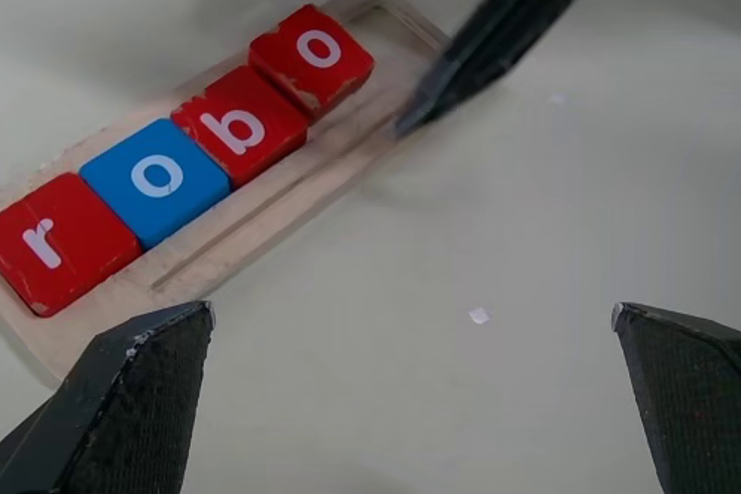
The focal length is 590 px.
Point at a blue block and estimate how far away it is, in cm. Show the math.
Pixel: (158, 180)
Edge pixels: (113, 209), (200, 149)
Span in the image = √((200 − 113)² + (209 − 149)²) = 106 px
True span ≈ 3.1 cm
Depth = focal length × true span ÷ span in the image = 590 × 3.1 ÷ 106 = 17.3 cm
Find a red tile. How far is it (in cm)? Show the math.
Pixel: (58, 240)
Edge pixels: (5, 278), (108, 207)
Span in the image = √((108 − 5)² + (278 − 207)²) = 125 px
True span ≈ 3.2 cm
Depth = focal length × true span ÷ span in the image = 590 × 3.2 ÷ 125 = 15.1 cm
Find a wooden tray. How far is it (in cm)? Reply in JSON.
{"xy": [180, 270], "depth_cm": 16.5}
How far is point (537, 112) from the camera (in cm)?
21.0
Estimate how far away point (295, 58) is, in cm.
18.8
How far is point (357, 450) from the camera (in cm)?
15.1
